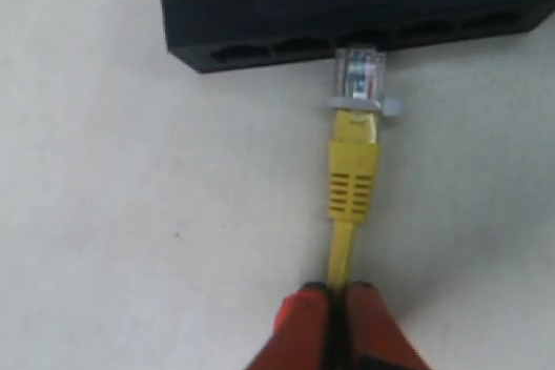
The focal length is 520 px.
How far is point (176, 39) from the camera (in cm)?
10.3
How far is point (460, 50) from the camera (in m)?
0.12
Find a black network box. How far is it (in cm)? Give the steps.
Location: (239, 11)
Endpoints: (163, 13), (550, 13)
Apparent span = 550 - 163 = 387 px
Physical span ≈ 7.8 cm
Depth = focal length × physical span / apparent span = 520 × 7.8 / 387 = 10.5 cm
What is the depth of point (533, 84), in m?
0.12
